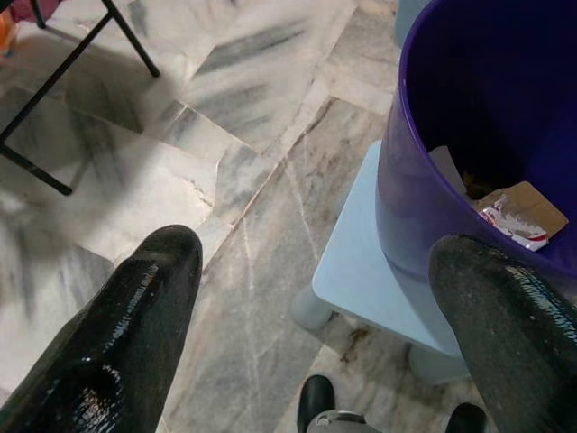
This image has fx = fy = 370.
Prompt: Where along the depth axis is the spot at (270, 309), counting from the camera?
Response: The depth is 29.9 inches.

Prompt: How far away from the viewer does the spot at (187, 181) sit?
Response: That's 34.7 inches.

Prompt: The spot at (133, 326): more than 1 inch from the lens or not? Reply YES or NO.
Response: YES

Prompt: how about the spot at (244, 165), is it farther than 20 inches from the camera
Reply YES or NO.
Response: YES

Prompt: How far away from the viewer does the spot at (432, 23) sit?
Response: Its depth is about 11.5 inches.

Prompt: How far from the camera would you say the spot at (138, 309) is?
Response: Looks like 2.5 inches.

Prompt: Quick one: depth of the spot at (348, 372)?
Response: I'd estimate 28.1 inches.

